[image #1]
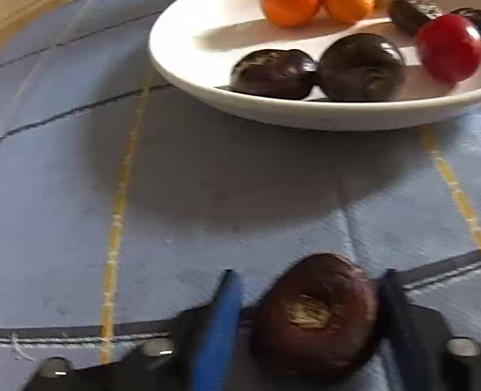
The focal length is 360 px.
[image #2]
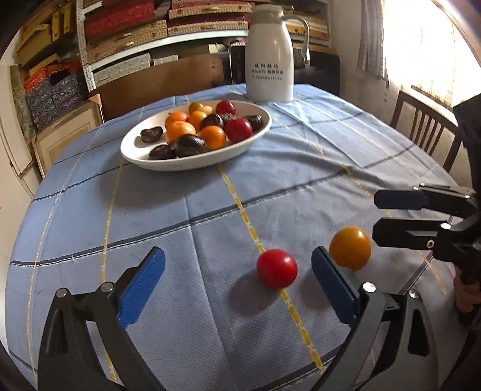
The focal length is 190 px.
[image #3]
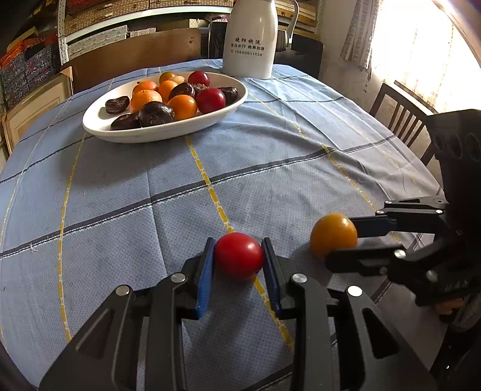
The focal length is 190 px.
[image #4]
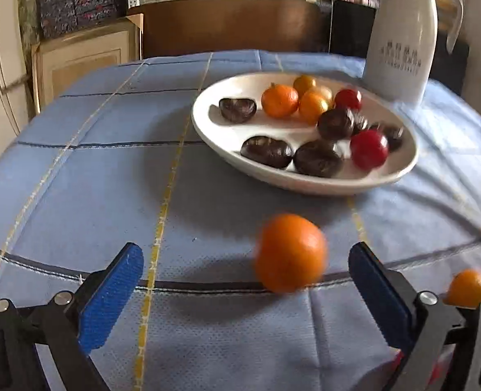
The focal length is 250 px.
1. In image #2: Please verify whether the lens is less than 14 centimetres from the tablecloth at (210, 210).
no
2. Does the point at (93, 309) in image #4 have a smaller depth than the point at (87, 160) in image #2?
yes
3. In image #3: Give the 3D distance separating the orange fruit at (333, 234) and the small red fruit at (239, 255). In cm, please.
6 centimetres
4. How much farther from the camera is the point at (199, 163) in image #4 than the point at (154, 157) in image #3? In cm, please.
6 centimetres
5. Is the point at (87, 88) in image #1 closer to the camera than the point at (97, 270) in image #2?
no
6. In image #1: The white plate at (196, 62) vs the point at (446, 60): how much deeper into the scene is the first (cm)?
6 centimetres
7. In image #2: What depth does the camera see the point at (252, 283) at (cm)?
13 centimetres
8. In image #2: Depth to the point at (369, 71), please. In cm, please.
85 centimetres
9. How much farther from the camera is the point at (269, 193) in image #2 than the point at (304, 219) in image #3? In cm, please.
5 centimetres
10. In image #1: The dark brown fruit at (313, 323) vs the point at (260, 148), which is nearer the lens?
the dark brown fruit at (313, 323)
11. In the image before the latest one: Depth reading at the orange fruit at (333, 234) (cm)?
11 centimetres
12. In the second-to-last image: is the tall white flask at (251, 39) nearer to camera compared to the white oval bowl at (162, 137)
no
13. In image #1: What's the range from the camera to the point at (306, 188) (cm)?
16 centimetres
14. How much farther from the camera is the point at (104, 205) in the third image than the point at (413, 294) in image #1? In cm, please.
2 centimetres
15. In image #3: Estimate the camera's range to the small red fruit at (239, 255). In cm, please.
10 centimetres
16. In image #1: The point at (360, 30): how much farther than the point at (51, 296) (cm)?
8 centimetres
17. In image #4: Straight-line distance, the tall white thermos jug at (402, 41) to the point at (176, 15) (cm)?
97 centimetres
